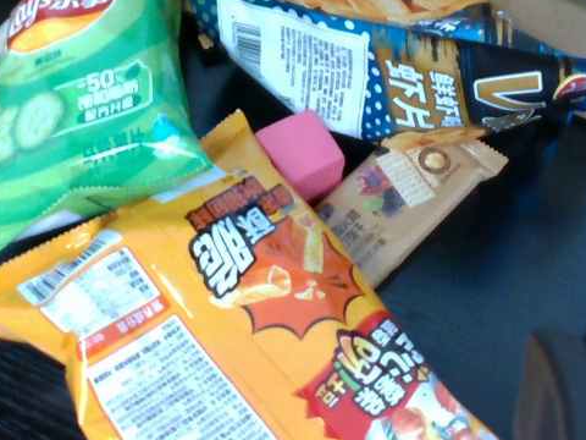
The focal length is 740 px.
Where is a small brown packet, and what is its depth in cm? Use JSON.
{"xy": [386, 208], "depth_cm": 40.3}
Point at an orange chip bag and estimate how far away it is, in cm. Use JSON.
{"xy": [215, 328], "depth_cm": 30.9}
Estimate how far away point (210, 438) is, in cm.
27.9
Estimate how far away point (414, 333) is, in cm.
38.2
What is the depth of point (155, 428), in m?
0.28
